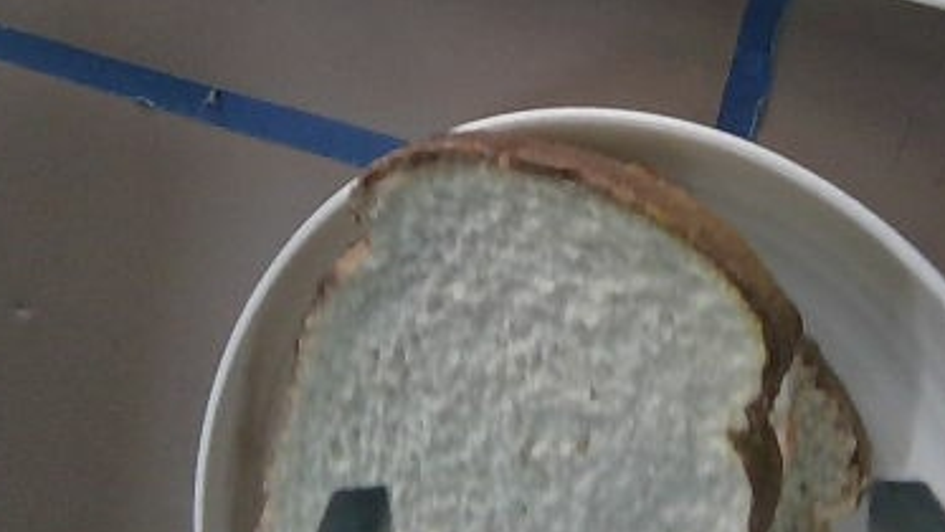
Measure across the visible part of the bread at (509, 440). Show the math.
Real span: about 11.5 cm
Edge pixels: (293, 384), (827, 523)
Span in the image = sqrt((827 - 293)^2 + (523 - 384)^2) = 552 px
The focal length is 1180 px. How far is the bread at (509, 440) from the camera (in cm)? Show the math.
Depth = focal length * real span / span in the image = 1180 * 11.5 / 552 = 24.6 cm
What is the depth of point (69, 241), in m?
0.334
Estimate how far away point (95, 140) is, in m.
0.330
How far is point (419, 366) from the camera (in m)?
0.241
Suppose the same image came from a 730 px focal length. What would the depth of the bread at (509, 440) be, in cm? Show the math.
Depth = focal length * real span / span in the image = 730 * 11.5 / 552 = 15.2 cm
